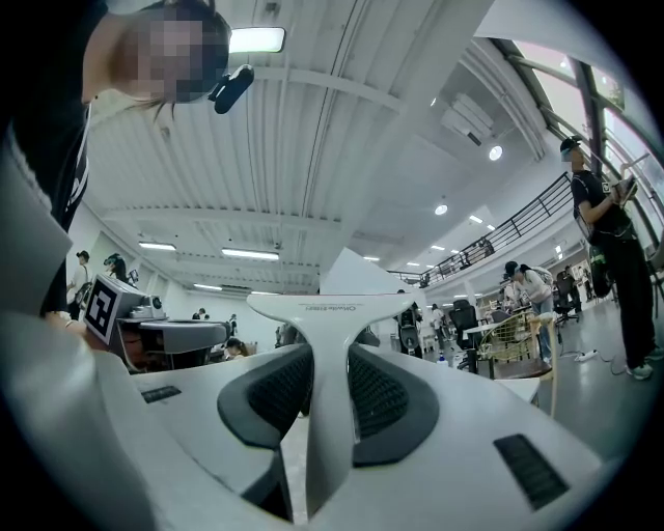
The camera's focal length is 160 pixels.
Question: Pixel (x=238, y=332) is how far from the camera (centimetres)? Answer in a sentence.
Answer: It's 528 cm away.

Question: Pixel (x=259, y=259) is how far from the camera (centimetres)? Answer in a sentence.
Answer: It's 390 cm away.

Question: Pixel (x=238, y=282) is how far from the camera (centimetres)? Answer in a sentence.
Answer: It's 511 cm away.

